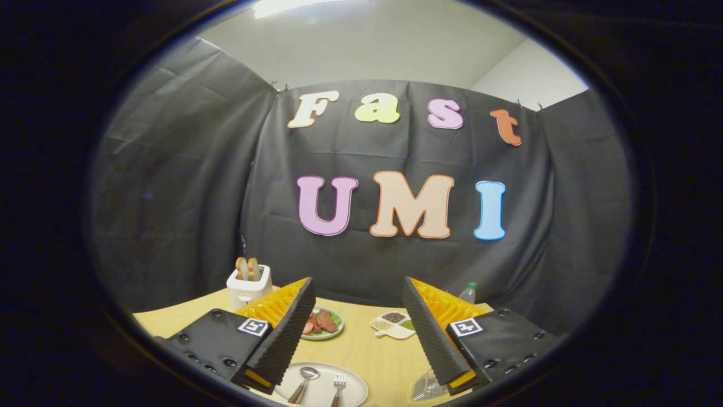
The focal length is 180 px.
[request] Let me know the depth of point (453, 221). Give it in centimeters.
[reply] 77.6
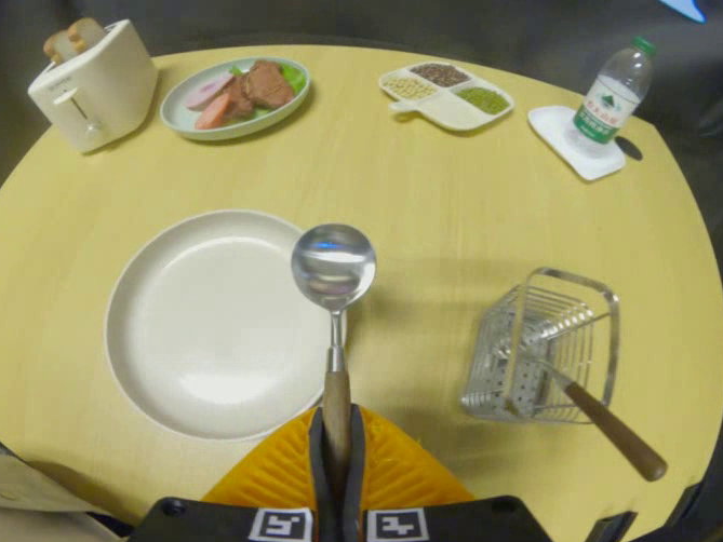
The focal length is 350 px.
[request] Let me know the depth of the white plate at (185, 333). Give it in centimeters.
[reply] 27.6
